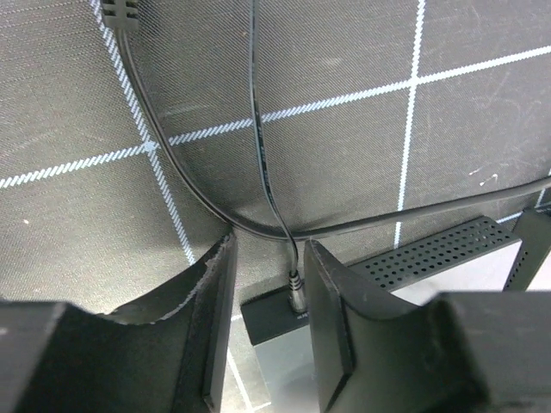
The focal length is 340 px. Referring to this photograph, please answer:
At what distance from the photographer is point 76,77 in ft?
0.328

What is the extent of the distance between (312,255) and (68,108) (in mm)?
94

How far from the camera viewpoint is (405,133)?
0.152 m

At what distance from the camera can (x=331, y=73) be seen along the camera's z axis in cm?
12.6

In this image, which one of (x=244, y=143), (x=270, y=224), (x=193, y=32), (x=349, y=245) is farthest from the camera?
(x=349, y=245)

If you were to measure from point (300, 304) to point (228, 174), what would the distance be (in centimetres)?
7.3

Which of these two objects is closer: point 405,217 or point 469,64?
point 469,64

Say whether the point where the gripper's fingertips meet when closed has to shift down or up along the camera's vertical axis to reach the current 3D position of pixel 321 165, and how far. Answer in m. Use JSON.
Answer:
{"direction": "up", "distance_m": 0.037}

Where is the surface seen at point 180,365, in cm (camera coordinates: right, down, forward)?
(-1.9, 3.0, 6.5)

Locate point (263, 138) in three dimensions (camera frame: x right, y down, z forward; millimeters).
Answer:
(-5, -27, 130)

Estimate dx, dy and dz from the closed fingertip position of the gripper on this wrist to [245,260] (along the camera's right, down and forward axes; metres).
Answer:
(-0.011, 0.006, 0.011)

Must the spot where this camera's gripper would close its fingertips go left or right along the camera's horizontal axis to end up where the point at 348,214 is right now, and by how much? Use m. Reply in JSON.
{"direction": "right", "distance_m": 0.039}

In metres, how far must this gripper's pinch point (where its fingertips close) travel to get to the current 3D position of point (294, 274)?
0.018

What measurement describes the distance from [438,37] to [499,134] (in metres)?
0.072

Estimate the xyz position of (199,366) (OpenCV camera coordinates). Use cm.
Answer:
(-1.9, 3.8, 8.1)

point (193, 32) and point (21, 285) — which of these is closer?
point (193, 32)

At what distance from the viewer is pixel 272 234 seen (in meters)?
0.155

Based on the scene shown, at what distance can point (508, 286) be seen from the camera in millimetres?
235

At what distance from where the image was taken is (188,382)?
0.071 metres

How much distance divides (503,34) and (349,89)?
73 millimetres

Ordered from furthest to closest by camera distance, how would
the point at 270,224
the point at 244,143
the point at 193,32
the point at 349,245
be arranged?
the point at 349,245 → the point at 270,224 → the point at 244,143 → the point at 193,32

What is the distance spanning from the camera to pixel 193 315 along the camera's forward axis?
2.97 inches

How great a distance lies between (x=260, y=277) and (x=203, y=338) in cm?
8.4

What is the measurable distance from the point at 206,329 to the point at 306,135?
83 mm

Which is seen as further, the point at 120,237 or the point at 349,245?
the point at 349,245

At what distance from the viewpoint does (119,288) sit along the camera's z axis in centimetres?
14.5

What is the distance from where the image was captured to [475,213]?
20.1 centimetres
